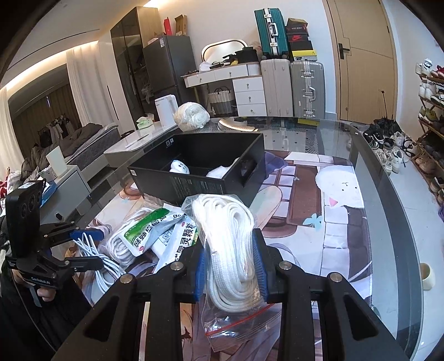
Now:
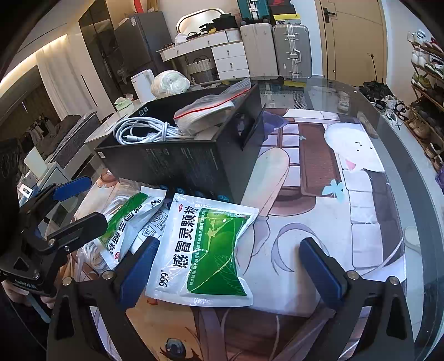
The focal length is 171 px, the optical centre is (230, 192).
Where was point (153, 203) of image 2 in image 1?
[175, 216]
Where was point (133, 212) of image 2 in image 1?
[159, 219]
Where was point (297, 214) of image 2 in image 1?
[280, 237]
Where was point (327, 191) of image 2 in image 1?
[307, 222]
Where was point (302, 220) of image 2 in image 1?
[283, 241]
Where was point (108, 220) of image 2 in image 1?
[133, 224]
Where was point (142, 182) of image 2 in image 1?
[164, 200]
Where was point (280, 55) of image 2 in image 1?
[295, 92]
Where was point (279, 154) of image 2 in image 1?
[275, 191]
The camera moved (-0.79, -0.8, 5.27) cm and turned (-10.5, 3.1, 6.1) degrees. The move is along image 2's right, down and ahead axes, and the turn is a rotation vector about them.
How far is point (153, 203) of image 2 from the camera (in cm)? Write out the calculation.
Match in image 1: (175, 216)
Lens distortion: too large to triangulate
Estimated depth: about 12.7 cm
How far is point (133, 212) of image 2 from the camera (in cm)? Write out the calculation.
Match in image 1: (159, 219)
Lens distortion: too large to triangulate
Estimated depth: about 12.2 cm
